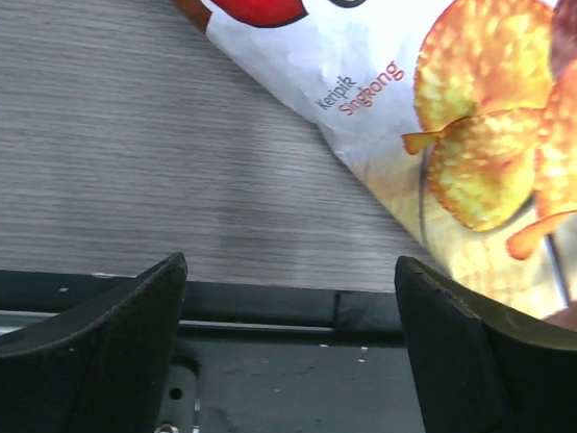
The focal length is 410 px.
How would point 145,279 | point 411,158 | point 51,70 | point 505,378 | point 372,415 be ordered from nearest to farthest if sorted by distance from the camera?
point 505,378 < point 145,279 < point 411,158 < point 51,70 < point 372,415

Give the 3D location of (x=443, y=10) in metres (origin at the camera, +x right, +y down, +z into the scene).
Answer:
(0.045, -0.060, 0.118)

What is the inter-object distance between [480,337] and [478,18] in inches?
3.65

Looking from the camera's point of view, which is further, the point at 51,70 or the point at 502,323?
the point at 51,70

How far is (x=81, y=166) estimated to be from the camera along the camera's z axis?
0.19 m

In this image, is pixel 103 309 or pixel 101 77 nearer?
pixel 103 309

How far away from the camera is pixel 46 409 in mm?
67

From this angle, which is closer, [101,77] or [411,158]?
[411,158]

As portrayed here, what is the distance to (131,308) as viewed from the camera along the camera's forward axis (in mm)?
102

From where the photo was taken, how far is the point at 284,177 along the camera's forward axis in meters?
0.20

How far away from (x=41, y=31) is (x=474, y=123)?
0.18 m

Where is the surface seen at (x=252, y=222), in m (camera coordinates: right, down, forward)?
(-0.017, 0.003, 0.201)

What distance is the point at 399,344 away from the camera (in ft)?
0.73

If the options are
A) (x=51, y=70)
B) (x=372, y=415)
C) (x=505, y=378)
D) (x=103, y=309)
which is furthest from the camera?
(x=372, y=415)

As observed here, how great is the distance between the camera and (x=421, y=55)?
12.5 cm

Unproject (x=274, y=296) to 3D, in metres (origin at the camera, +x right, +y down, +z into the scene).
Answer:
(-0.007, 0.041, 0.211)

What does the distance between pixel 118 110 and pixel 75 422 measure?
0.474 ft

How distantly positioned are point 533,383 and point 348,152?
0.387ft

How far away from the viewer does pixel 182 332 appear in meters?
0.21

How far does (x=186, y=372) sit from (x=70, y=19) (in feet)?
0.56

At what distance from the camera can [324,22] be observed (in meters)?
0.12

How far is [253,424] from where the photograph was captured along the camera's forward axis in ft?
0.70

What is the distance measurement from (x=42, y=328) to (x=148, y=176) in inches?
4.53
